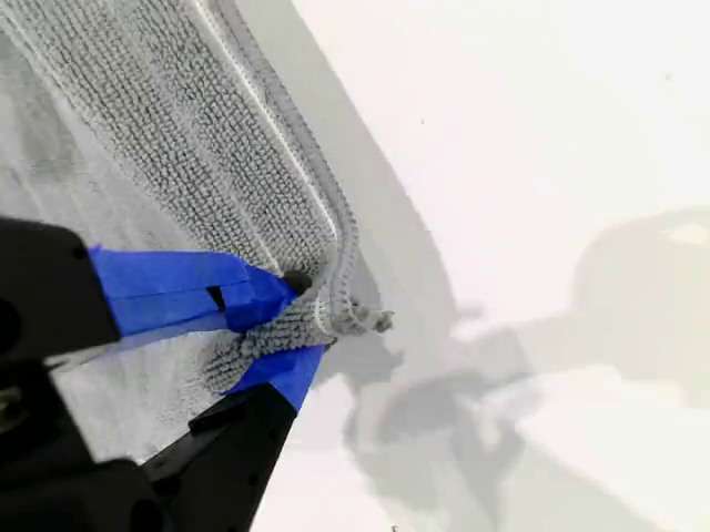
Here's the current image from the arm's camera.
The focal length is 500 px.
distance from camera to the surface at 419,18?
About 0.15 meters.
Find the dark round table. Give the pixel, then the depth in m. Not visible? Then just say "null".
null
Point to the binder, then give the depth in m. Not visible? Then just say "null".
null
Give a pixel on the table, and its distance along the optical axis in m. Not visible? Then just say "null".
533,133, 0.15 meters
